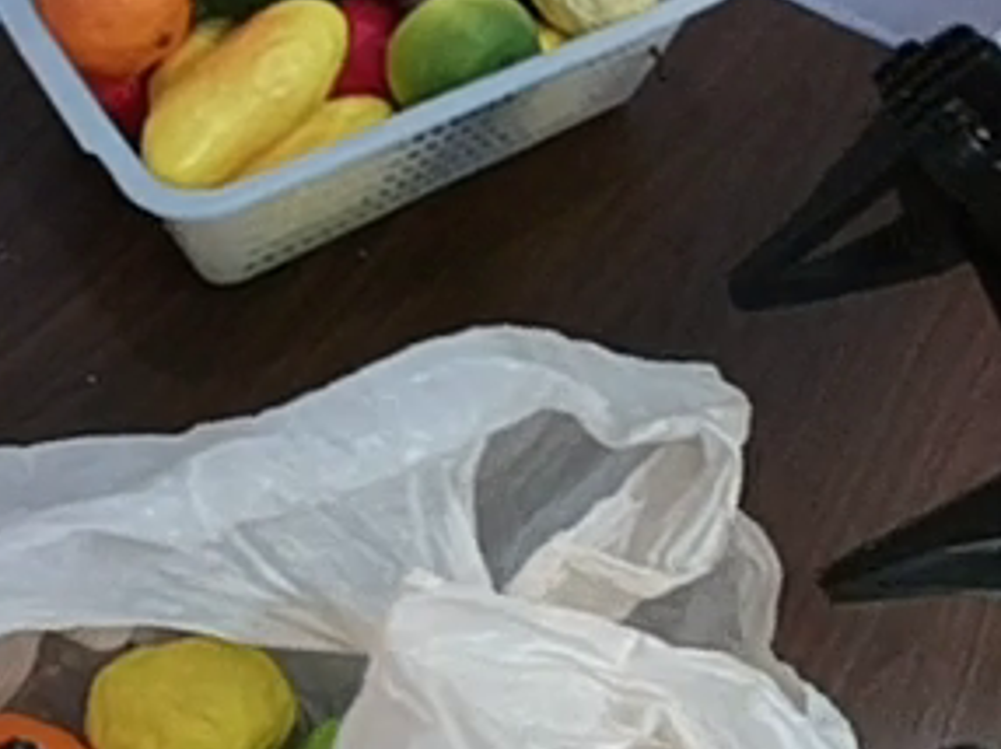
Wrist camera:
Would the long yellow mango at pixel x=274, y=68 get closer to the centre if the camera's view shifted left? yes
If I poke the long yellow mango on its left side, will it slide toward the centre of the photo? yes
